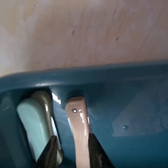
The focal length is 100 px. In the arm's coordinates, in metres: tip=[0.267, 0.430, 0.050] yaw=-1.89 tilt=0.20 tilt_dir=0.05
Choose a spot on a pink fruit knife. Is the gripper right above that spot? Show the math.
Pink fruit knife: pixel (79, 128)
Spot straight below the gripper: (75, 129)
Offset right in the image ≈ 0.005 m
Offset up in the image ≈ 0.002 m
Image right, in the arm's axes = (cos(yaw), sin(yaw)) = (cos(-1.89), sin(-1.89)) = (-0.314, -0.949)
Image up, in the arm's axes = (-sin(yaw), cos(yaw)) = (0.949, -0.314)
Move = offset right * image right + offset up * image up = 0.005 * (-0.314, -0.949) + 0.002 * (0.949, -0.314) = (0.000, -0.005) m
Goal = tip + move = (0.267, 0.430) + (0.000, -0.005) = (0.267, 0.425) m
Distance to move = sqrt(0.000^2 + (-0.005)^2) = 0.005 m
Lined up (within 0.02 m)? 0.005 < 0.02, so yes
